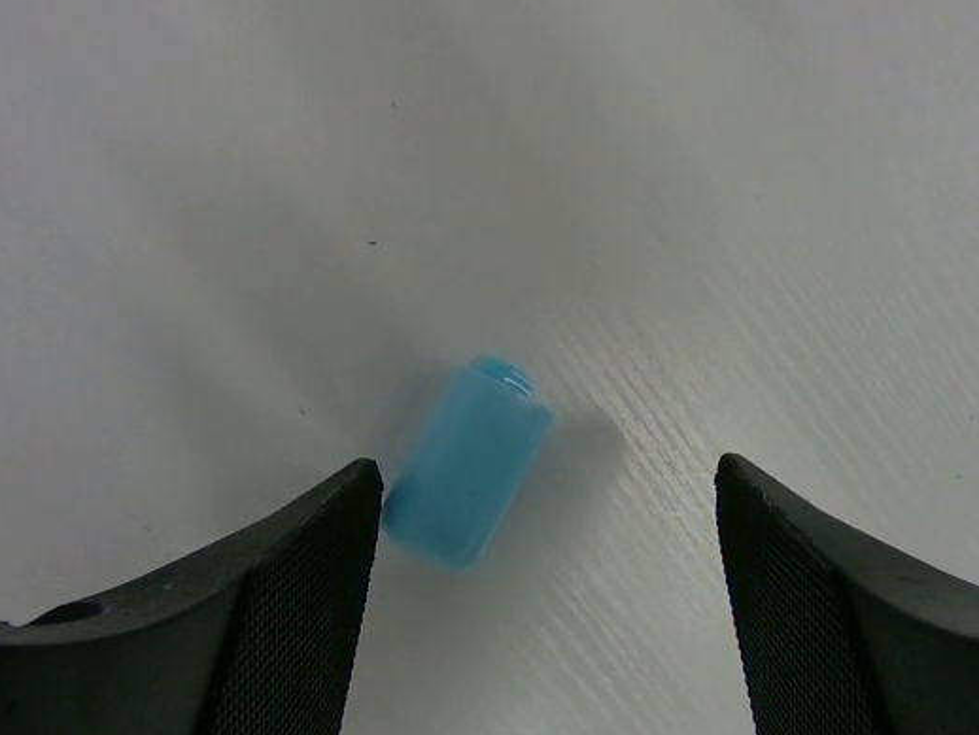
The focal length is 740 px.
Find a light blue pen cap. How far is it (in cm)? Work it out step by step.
Location: (458, 482)
Edge pixels: (419, 552), (520, 371)
Apparent span = √((520 - 419)² + (552 - 371)²) = 207 px
True span ≈ 4.5 cm
Depth = focal length · true span / apparent span = 740 · 4.5 / 207 = 16.1 cm
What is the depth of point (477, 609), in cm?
17.0
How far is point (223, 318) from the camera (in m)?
0.15
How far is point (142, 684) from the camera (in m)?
0.06
